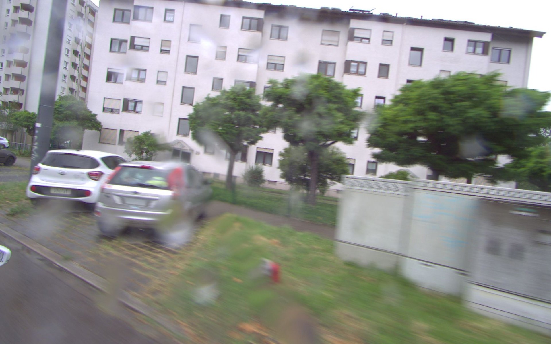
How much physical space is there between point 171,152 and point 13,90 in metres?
55.6

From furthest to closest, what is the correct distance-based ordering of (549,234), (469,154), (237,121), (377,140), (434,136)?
(237,121) → (377,140) → (434,136) → (469,154) → (549,234)

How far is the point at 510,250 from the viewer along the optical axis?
354 cm

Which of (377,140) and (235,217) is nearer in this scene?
(235,217)

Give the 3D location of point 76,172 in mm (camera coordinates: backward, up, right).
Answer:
(-6877, 172, -4871)

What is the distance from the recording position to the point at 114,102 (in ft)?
87.7

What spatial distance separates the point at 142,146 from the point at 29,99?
5363 centimetres

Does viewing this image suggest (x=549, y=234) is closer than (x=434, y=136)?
Yes

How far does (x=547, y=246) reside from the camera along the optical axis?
335 cm

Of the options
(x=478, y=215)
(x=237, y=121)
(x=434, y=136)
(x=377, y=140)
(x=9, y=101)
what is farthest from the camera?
(x=9, y=101)

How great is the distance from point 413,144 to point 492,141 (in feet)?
7.36

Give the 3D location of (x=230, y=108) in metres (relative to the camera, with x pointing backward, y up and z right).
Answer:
(-12.61, 3.06, -2.06)

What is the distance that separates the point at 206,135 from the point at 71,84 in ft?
218

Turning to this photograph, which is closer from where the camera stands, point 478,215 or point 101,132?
point 478,215

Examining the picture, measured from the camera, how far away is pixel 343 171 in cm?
1355

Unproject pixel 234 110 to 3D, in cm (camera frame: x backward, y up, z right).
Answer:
(-1289, 302, -195)

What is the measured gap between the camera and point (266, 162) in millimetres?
26410

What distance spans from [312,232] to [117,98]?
2636cm

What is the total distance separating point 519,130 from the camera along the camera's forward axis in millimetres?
6781

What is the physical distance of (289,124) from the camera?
9.43 meters

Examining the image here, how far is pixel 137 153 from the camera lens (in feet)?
72.5

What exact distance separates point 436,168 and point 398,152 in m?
1.70

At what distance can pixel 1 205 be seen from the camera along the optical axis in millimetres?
6715
